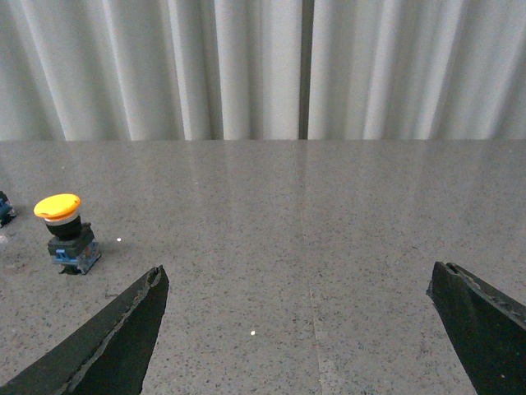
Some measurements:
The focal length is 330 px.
In the photo, the yellow cap is found to the left of the gripper.
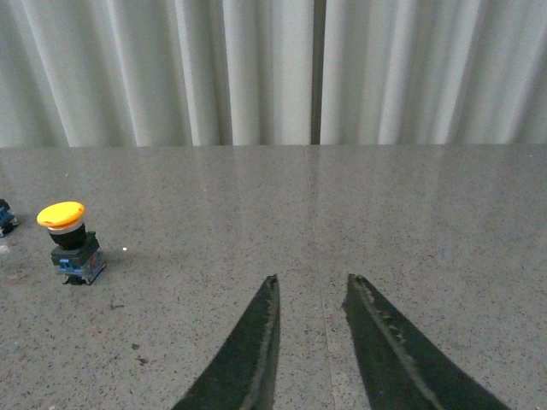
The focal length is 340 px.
In the photo, the yellow cap is found to the left of the gripper.
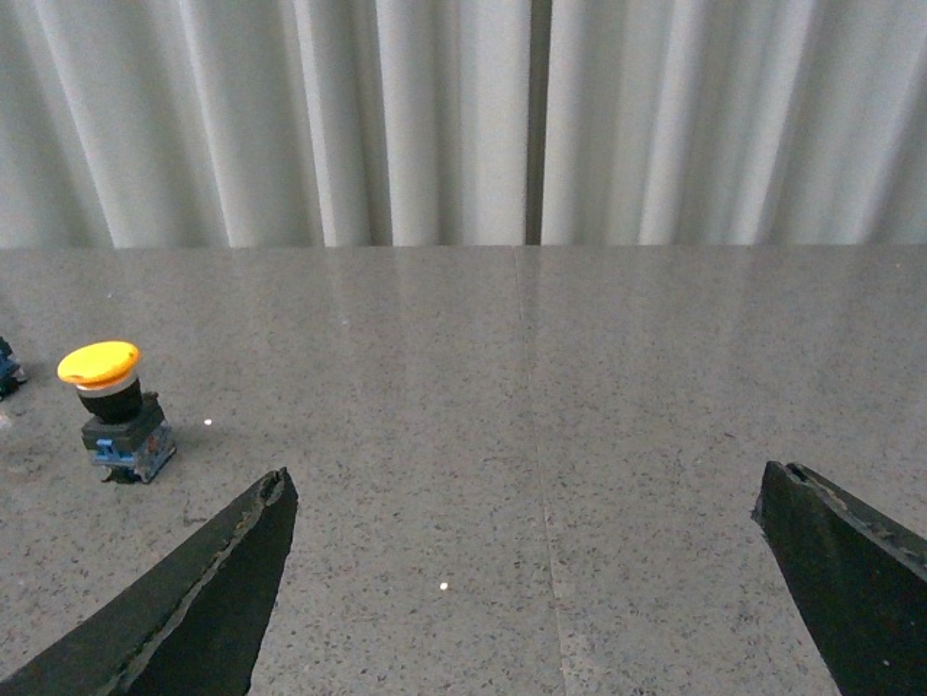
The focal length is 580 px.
In the photo, the yellow cap is found to the left of the gripper.
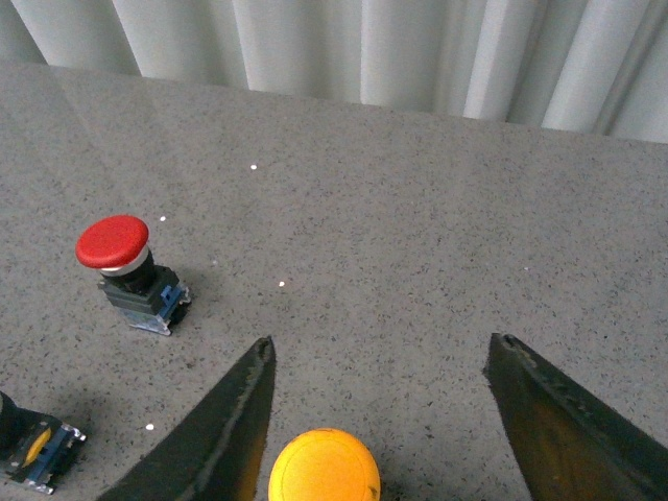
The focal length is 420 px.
In the photo, the yellow cap @ (326, 464) is found to the left of the gripper.
